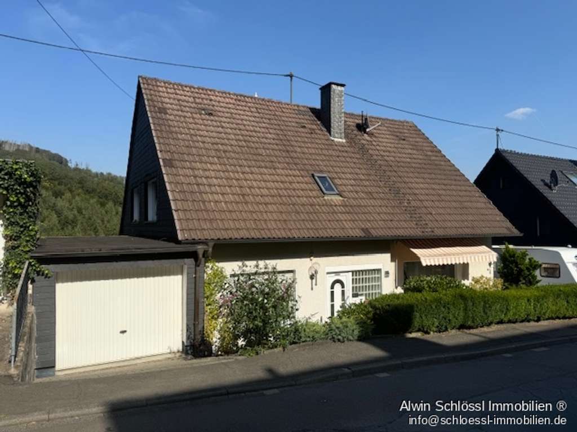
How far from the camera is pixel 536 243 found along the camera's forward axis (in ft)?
77.8

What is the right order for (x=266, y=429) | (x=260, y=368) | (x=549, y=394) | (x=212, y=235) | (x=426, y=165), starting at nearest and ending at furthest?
1. (x=266, y=429)
2. (x=549, y=394)
3. (x=260, y=368)
4. (x=212, y=235)
5. (x=426, y=165)

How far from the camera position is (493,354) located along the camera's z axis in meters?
10.4

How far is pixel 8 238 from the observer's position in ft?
42.8

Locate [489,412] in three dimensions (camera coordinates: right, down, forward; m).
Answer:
(2.90, 2.84, 6.66)

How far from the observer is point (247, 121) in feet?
51.2

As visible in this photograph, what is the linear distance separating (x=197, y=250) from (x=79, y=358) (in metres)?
3.23

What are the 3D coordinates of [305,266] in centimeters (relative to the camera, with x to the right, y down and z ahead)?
(44, 135, 1233)

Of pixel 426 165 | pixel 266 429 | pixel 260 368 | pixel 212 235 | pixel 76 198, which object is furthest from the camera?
pixel 76 198

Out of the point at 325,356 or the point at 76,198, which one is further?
the point at 76,198

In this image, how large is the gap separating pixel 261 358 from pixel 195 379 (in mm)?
1907

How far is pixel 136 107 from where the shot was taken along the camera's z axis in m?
16.1

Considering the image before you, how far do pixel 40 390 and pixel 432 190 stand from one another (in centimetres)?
1327

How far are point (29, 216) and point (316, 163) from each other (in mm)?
8792

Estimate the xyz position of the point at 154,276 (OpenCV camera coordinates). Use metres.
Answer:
(-3.00, 1.36, 10.37)

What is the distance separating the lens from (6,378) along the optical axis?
752 centimetres

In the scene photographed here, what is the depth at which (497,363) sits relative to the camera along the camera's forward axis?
964cm

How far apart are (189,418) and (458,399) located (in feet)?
13.5

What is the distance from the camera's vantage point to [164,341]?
1041 cm

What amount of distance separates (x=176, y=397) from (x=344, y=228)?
701 cm

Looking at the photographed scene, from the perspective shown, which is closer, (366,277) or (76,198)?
(366,277)

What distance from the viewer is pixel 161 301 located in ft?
34.1

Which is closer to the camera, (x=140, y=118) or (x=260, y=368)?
(x=260, y=368)
